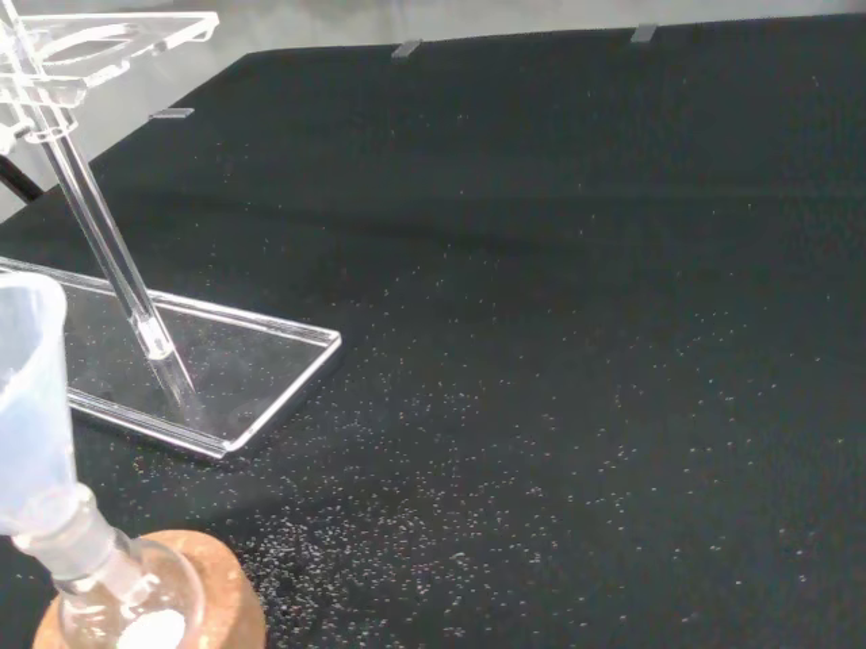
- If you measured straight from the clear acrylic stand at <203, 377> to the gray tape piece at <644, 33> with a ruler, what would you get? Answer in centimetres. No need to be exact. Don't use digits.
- fifty-three centimetres
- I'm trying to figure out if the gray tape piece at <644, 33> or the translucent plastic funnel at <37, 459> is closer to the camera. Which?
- the translucent plastic funnel
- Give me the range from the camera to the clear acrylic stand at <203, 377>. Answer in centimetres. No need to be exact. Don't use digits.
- forty-five centimetres
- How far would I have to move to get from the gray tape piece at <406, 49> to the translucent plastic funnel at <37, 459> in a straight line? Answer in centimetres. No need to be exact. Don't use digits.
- seventy centimetres
